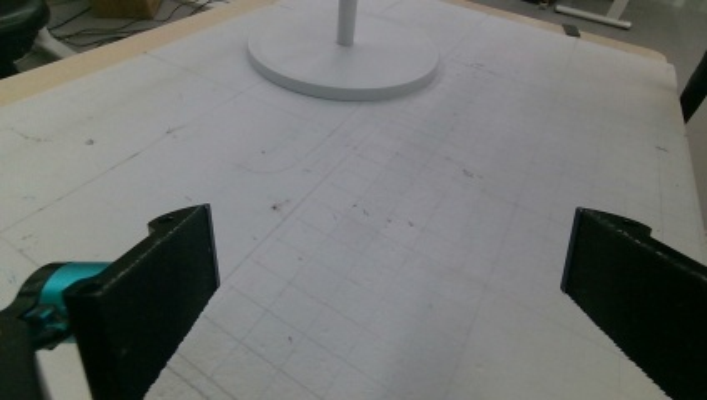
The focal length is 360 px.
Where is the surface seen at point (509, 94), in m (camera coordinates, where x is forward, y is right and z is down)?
(0.379, 0.163, -0.112)

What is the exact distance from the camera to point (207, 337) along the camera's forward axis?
17.6 centimetres

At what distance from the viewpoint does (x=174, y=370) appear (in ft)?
0.54

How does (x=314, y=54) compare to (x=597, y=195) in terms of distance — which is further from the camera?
(x=314, y=54)

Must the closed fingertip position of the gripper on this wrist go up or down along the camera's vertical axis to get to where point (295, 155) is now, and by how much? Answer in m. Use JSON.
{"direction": "up", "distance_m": 0.041}

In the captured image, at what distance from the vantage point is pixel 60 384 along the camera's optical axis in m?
0.16

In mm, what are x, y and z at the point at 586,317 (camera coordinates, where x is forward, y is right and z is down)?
(202, 130, 66)

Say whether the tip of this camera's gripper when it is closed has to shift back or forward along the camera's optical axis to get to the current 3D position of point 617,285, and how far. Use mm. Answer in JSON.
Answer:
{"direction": "back", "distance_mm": 37}

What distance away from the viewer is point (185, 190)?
24.3 cm

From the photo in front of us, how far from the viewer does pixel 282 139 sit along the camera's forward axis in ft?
0.95

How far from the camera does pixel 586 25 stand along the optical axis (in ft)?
7.56

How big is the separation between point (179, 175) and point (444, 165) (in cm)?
19.6

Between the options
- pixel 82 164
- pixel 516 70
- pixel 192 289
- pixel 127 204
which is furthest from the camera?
pixel 516 70

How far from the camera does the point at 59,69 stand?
1.113 feet

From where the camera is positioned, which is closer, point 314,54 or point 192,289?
point 192,289

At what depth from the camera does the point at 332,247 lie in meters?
0.22

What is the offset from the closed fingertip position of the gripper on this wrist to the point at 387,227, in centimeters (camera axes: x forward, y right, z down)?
(12.2, 1.2, 1.0)

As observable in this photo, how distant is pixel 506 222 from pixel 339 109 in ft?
0.56

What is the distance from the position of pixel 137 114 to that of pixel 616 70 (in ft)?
1.76

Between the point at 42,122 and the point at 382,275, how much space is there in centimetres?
28.7

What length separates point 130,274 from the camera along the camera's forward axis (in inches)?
2.56

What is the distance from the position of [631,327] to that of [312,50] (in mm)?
372

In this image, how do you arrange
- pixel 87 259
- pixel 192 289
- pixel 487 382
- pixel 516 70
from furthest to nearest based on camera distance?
pixel 516 70 → pixel 87 259 → pixel 487 382 → pixel 192 289

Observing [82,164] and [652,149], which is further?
[652,149]

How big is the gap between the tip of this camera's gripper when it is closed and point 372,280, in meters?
0.10

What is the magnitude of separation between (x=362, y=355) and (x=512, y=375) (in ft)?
0.24

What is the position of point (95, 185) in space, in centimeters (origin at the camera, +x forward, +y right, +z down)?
(23.8, -17.1, -1.0)
